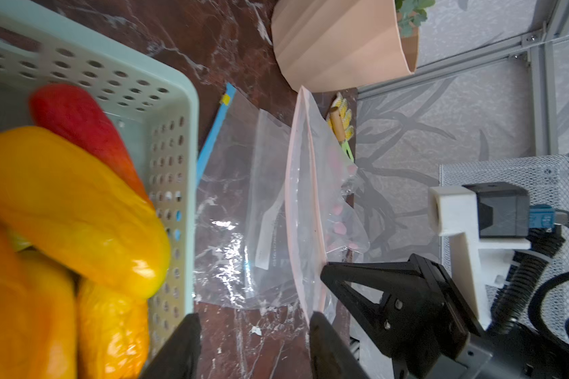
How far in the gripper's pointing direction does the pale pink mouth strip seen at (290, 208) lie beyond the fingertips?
Around 12.5cm.
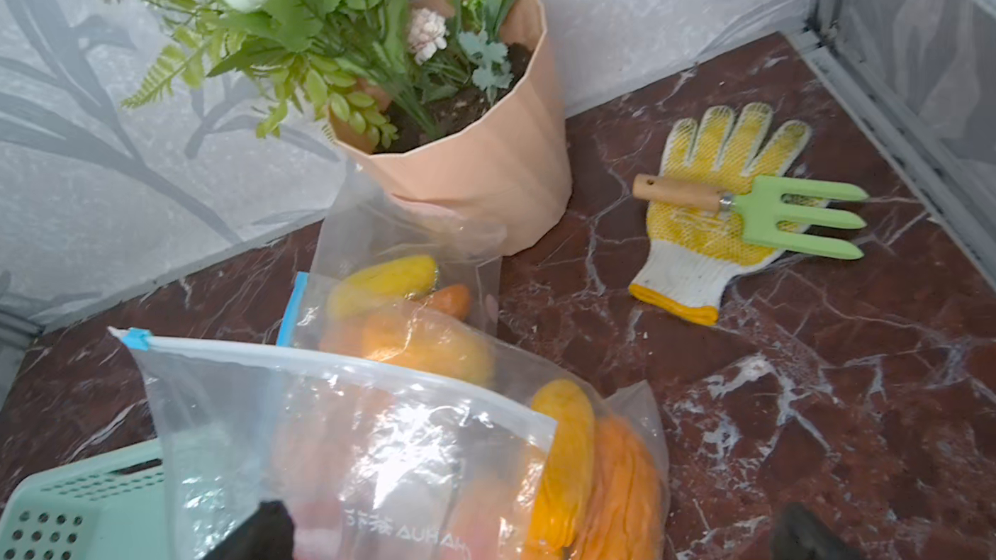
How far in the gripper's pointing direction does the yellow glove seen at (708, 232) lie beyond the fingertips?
Around 33.3cm.
